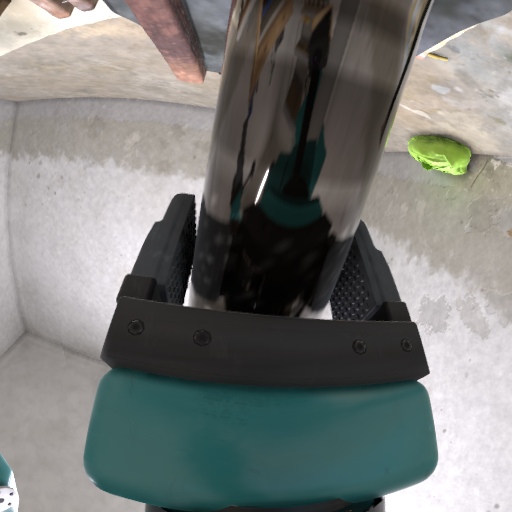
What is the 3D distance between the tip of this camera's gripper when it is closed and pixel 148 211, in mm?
1904

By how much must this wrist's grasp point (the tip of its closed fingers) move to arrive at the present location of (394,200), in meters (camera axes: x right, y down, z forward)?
(0.802, -0.312, 1.186)

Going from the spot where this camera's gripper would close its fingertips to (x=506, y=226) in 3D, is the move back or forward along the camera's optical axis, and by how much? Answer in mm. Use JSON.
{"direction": "forward", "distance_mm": 442}

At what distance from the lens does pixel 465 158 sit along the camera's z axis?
2.291ft

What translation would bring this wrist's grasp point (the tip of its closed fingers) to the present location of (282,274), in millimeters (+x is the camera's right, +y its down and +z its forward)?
(2, 18, -51)

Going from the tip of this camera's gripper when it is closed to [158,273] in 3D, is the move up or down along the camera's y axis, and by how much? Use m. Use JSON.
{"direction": "down", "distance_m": 0.018}

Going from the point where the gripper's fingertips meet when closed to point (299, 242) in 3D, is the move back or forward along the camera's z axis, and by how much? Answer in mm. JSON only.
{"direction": "back", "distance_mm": 59}

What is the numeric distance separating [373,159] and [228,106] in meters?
0.040

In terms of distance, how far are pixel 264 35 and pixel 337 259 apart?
70mm

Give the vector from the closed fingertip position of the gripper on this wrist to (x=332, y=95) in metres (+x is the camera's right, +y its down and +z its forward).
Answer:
(0.010, -0.022, -0.086)

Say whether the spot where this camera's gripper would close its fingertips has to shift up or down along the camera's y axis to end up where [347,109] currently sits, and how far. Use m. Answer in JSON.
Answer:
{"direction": "up", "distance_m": 0.020}

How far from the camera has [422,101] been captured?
56.3 cm

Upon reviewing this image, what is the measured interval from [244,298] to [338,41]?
81mm

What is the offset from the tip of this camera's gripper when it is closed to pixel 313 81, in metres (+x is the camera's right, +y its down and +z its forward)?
(0.006, -0.024, -0.088)

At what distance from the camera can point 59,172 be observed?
1631 millimetres

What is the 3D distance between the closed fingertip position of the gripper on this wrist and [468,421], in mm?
1005

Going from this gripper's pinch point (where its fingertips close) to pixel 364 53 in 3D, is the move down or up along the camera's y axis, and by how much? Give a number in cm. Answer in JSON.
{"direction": "up", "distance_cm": 2.9}

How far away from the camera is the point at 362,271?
99mm

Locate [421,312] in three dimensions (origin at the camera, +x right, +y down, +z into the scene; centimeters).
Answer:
(73.6, 25.1, 95.3)

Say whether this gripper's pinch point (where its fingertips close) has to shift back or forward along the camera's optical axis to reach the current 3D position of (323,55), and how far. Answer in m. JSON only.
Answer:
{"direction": "back", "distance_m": 0.092}
